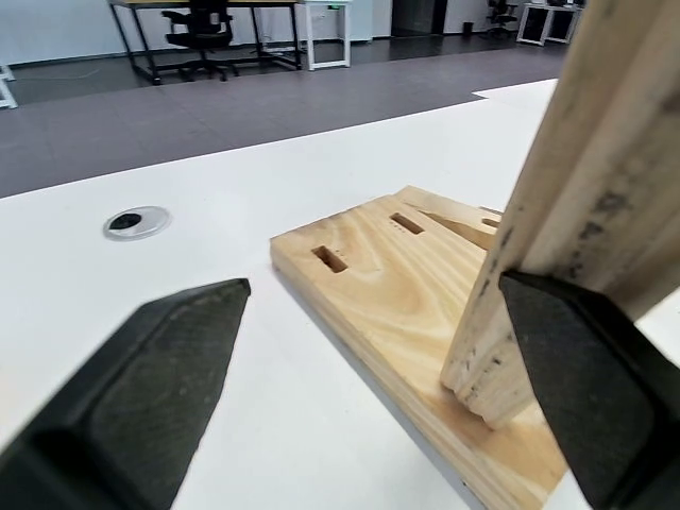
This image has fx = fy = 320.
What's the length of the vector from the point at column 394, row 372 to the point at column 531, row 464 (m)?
0.071 metres
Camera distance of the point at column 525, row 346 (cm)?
8.0 centimetres
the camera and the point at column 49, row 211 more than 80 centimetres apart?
No
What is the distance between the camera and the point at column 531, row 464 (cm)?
14.1 centimetres
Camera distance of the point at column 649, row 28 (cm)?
5.3 centimetres
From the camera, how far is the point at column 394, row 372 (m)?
0.173 metres
